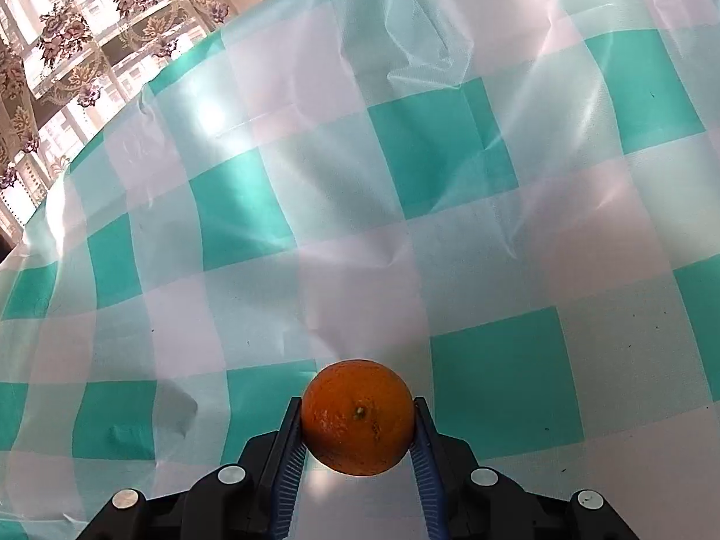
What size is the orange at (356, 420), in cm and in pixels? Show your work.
Actual size ≈ 3.8 cm
Edges: (354, 475), (360, 359)
Apparent size = sqrt((360 - 354)^2 + (475 - 359)^2) = 116 px
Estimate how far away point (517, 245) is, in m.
0.144
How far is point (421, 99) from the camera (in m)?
0.130
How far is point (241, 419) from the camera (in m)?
0.180
